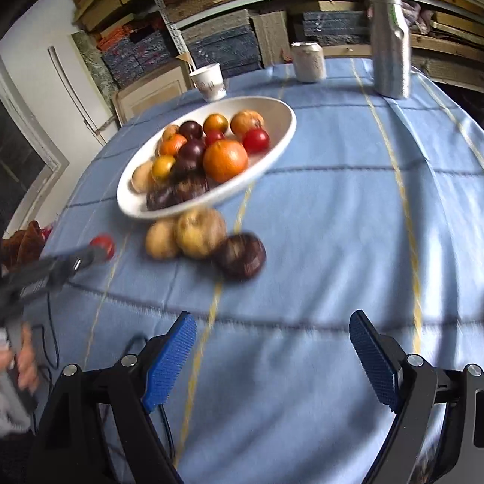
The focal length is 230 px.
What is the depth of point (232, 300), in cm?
17.9
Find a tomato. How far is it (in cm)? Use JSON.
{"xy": [256, 141], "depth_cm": 23.8}
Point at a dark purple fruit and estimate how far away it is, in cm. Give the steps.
Location: (239, 256)
Endpoints: (222, 271), (260, 240)
Apparent span = sqrt((260 - 222)^2 + (271 - 240)^2) = 49 px
True span ≈ 3.8 cm
Depth = focal length * true span / apparent span = 230 * 3.8 / 49 = 17.8 cm
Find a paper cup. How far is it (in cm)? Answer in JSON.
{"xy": [206, 78], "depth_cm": 38.2}
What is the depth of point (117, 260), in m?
0.24
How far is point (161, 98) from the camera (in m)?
1.04
